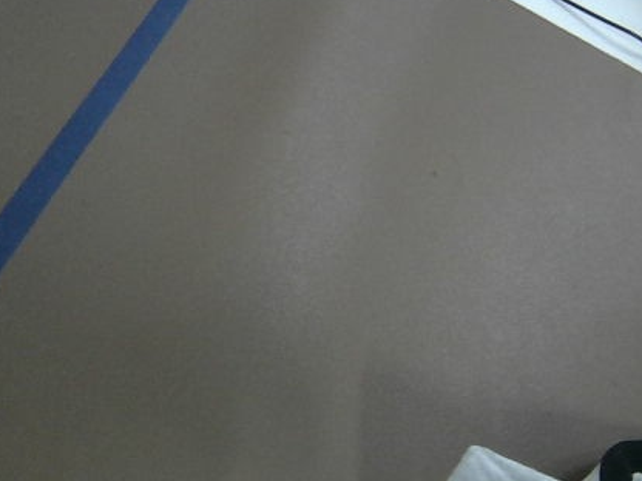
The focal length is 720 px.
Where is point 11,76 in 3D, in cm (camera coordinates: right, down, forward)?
(-10.4, -5.5, 24.5)

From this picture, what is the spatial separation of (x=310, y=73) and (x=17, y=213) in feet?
0.399

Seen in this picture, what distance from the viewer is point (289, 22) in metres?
0.292

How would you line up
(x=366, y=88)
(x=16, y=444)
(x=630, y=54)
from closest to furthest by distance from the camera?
1. (x=16, y=444)
2. (x=366, y=88)
3. (x=630, y=54)

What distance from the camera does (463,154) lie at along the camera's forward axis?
29.2cm

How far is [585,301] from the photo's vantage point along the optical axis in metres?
0.279

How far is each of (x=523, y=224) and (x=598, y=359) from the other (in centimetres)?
5.9

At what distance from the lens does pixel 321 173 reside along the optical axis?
0.267m

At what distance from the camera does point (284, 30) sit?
0.951 feet

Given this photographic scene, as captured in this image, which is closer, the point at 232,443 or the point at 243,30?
the point at 232,443

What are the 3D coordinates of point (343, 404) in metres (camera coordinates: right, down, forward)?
(0.007, 0.053, 0.232)

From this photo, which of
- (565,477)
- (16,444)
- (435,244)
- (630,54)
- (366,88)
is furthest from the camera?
(630,54)

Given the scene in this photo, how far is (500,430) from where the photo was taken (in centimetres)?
24.5

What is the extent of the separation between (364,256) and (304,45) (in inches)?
3.70

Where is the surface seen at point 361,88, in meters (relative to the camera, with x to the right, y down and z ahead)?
(0.017, -0.062, 0.290)

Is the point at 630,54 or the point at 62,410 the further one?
the point at 630,54

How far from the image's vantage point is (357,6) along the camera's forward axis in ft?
1.010

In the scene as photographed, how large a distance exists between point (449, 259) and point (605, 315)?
0.225ft

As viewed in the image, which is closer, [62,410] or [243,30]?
[62,410]

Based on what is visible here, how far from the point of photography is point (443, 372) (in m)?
0.248

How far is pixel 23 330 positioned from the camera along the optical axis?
0.213 metres

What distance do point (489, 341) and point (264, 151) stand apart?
0.107m

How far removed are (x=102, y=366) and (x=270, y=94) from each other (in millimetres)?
119
